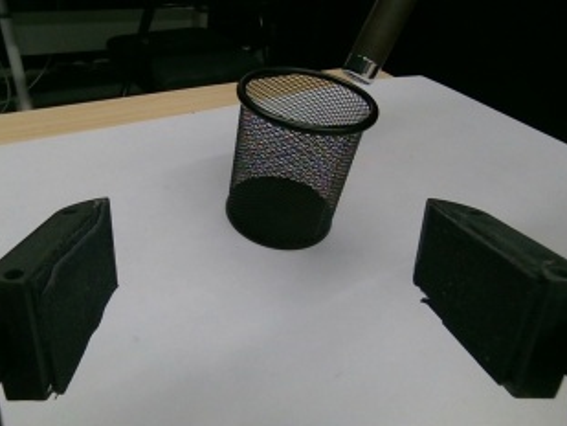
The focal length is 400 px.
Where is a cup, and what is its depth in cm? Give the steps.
Pixel: (309, 112)
Opposite edges: (293, 248), (310, 71)
Apparent span = √((310 - 293)² + (248 - 71)²) = 178 px
Real span ≈ 12.8 cm
Distance from the camera = focal length · real span / apparent span = 400 · 12.8 / 178 = 28.8 cm
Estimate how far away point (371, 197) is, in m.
0.348
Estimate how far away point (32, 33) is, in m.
1.426
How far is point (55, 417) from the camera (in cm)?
18.1
